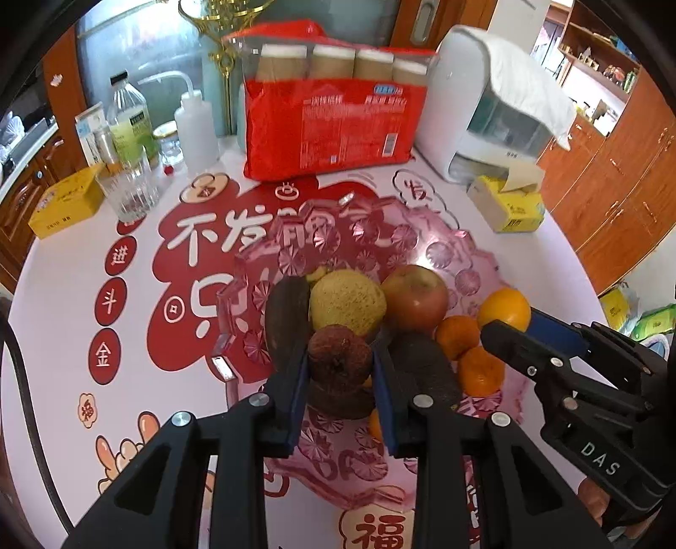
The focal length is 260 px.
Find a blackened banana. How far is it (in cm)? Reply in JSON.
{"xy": [285, 317], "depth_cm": 18.7}
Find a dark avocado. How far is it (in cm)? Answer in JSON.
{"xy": [427, 362], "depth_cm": 18.6}
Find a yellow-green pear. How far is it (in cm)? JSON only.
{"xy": [348, 302], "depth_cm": 18.5}
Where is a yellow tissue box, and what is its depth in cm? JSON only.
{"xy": [507, 207], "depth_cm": 33.5}
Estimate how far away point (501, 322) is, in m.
0.12
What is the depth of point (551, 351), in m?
0.09
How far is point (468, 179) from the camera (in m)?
0.41
